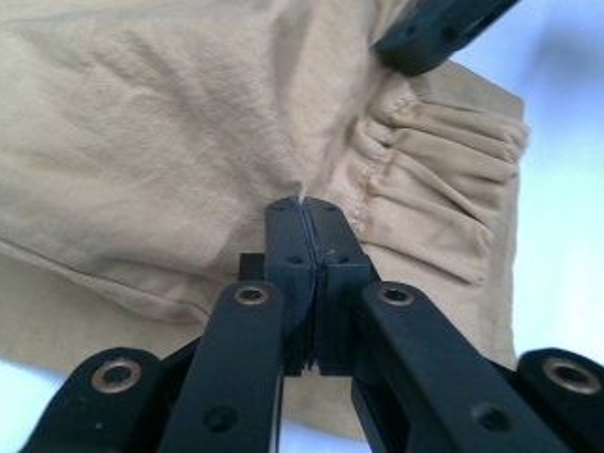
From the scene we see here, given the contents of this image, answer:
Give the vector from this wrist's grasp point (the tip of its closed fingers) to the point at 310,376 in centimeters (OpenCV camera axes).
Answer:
(0.1, 3.5, 0.1)

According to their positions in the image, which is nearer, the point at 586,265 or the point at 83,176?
the point at 83,176

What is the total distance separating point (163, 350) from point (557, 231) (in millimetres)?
168

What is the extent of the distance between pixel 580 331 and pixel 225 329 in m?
0.159

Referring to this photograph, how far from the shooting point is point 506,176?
17.5 centimetres

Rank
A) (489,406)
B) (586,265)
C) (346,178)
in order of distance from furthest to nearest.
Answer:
(586,265) → (346,178) → (489,406)

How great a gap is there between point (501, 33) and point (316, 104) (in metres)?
0.148

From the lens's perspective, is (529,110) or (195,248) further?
(529,110)

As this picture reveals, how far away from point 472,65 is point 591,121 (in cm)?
6.9

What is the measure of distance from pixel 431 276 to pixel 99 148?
0.109 metres

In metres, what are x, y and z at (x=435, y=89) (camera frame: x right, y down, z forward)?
(0.059, -0.061, 0.187)

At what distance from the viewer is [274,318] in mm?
67

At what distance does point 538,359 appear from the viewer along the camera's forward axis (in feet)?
0.211

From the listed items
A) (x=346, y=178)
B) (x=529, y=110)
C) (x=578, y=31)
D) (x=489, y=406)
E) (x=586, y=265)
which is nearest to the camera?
(x=489, y=406)

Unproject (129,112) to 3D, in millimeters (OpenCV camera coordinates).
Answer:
(-46, -30, 104)

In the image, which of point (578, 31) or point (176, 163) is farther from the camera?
point (578, 31)

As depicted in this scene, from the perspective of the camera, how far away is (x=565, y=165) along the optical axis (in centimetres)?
20.2

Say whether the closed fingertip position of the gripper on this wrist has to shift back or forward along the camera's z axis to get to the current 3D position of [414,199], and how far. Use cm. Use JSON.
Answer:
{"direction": "forward", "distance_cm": 3.5}

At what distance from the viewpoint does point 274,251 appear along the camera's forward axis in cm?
8.3

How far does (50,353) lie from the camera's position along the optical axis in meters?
0.095

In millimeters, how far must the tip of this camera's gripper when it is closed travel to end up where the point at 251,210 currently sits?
19

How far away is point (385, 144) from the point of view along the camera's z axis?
0.545 feet

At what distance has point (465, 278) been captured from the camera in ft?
0.465

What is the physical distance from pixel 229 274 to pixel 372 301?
5.1cm

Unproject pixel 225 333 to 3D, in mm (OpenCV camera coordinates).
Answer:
(-12, 17, 63)

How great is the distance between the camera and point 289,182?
0.378ft

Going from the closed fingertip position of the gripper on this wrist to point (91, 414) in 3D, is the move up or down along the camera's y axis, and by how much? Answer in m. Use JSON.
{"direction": "down", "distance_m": 0.018}
